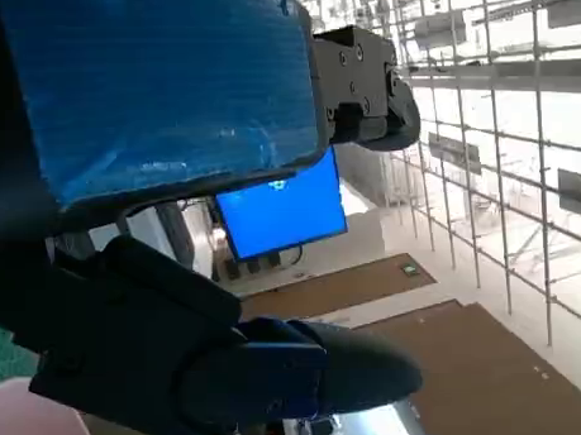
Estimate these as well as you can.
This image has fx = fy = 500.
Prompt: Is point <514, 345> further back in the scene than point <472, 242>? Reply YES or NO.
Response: NO

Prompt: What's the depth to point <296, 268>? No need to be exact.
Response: 4.7 metres.

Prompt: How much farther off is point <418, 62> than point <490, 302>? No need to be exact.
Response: 0.7 metres farther.

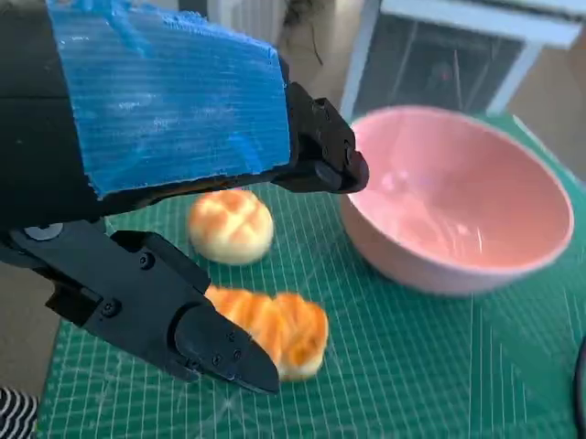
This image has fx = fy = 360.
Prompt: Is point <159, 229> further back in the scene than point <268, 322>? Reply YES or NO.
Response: YES

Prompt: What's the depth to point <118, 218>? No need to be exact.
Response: 0.4 metres.

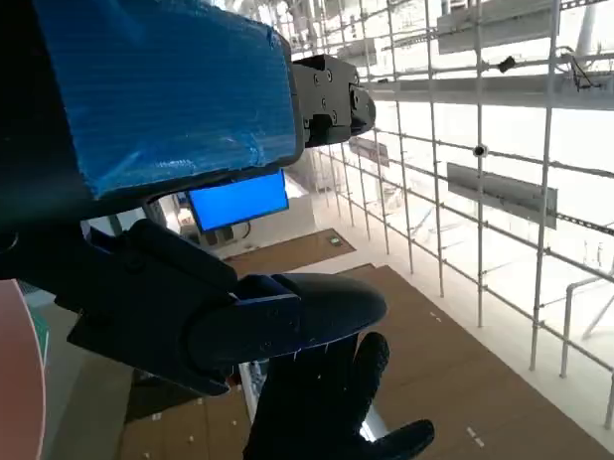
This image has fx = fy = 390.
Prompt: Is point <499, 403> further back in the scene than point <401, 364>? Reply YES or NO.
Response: NO

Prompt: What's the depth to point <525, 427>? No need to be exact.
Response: 2.0 metres.

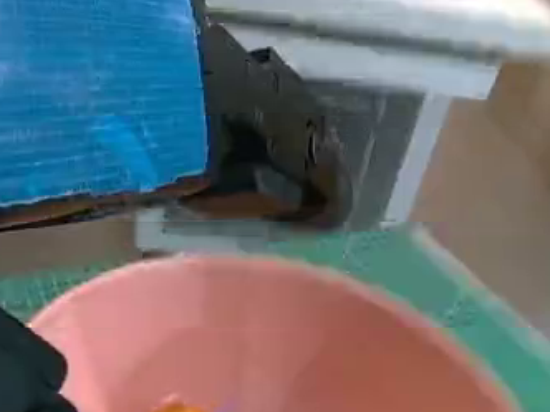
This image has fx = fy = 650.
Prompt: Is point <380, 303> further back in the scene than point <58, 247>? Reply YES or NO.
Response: NO

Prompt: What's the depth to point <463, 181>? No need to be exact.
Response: 2.3 metres.

